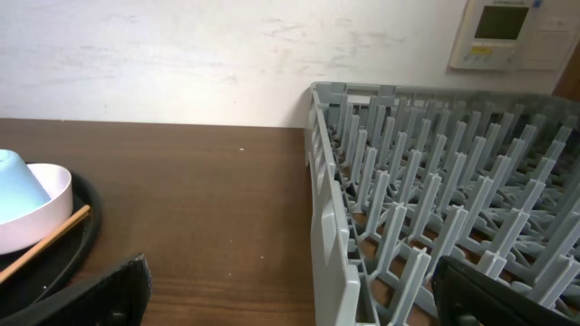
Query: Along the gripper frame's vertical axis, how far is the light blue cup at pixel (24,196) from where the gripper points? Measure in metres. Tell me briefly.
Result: You'd move 0.088 metres down.
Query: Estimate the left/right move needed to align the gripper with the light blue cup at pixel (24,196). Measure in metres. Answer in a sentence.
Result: The lateral offset of the light blue cup at pixel (24,196) from the gripper fingertips is 0.277 metres left.
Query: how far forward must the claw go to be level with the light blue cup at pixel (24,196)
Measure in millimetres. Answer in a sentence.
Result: Ignoring sideways offset, the light blue cup at pixel (24,196) is ahead of the fingertips along the tool axis by 189 millimetres.
